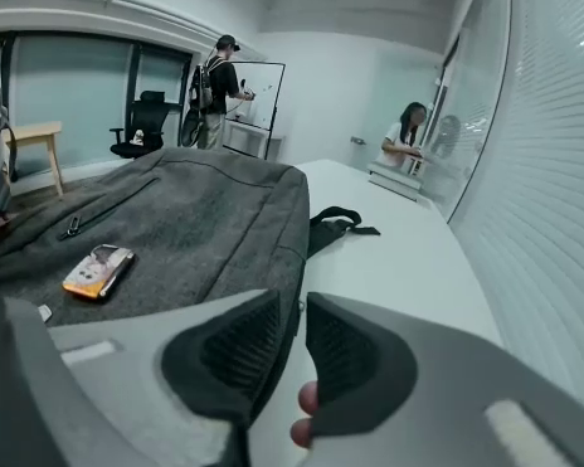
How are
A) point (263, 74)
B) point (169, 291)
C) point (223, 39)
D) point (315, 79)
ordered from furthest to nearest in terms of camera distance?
point (315, 79) > point (263, 74) > point (223, 39) > point (169, 291)

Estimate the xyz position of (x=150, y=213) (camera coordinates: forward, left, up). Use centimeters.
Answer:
(20.5, 17.6, 1.9)

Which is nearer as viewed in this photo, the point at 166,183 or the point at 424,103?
the point at 166,183

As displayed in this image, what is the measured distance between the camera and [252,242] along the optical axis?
7.96 inches

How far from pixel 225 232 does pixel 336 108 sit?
284.8 centimetres

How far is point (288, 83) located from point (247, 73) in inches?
29.44

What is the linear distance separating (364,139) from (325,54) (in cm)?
146.7

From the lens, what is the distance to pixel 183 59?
6.503 ft

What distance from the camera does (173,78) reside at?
6.765ft

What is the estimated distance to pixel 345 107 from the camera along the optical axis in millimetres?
2251

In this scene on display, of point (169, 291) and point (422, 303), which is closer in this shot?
point (169, 291)

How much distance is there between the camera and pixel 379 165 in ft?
2.525

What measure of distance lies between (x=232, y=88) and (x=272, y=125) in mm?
843

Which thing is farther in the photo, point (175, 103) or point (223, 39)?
point (175, 103)

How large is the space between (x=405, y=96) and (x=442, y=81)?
0.535m

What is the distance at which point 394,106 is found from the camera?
1934 millimetres

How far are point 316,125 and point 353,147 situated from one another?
2.212ft

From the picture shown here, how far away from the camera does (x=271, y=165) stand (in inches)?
11.80

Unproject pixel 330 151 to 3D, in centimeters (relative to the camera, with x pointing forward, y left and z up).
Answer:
(262.7, -58.2, 121.7)

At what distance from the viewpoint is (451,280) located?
0.310m

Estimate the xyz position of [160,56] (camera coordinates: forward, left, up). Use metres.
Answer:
(1.656, 1.956, 2.439)

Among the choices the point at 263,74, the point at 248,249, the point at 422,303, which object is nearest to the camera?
the point at 248,249

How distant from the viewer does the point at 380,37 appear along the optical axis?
1580 mm
